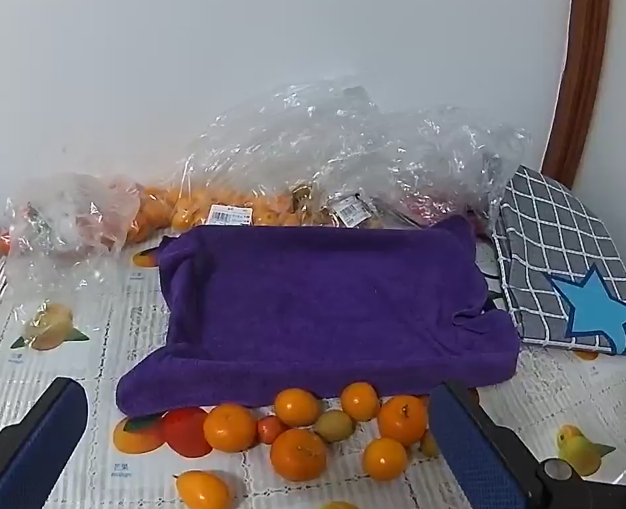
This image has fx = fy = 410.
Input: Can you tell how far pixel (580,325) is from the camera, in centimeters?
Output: 41.1
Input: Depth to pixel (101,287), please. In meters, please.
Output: 0.420
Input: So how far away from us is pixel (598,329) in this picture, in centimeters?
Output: 40.6
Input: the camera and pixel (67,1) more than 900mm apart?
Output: nope
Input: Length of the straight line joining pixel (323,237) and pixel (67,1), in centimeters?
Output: 46.6
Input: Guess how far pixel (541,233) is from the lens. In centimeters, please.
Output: 52.6
